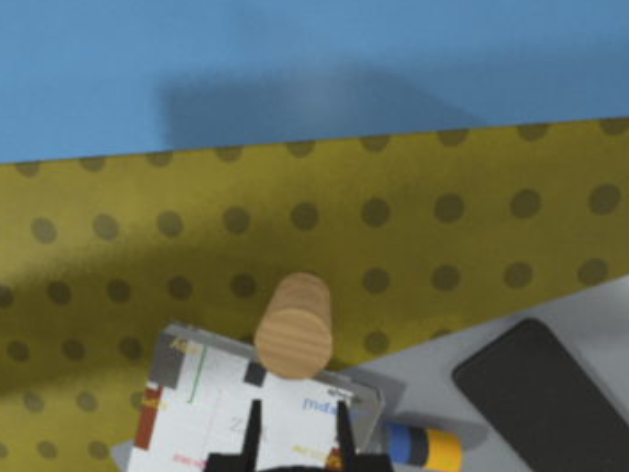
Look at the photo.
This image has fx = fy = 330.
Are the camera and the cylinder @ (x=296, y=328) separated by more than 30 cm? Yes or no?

no

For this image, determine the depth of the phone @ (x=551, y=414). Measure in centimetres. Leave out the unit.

22.8

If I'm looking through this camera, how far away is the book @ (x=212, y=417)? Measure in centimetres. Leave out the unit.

22.4

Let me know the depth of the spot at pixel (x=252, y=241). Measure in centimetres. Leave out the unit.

22.6

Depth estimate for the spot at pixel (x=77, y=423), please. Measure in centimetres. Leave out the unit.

25.0

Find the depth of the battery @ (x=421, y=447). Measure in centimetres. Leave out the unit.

21.8

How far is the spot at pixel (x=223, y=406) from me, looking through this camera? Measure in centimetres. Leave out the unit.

22.3

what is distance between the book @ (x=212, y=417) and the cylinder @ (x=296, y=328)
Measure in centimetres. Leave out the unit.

12.8

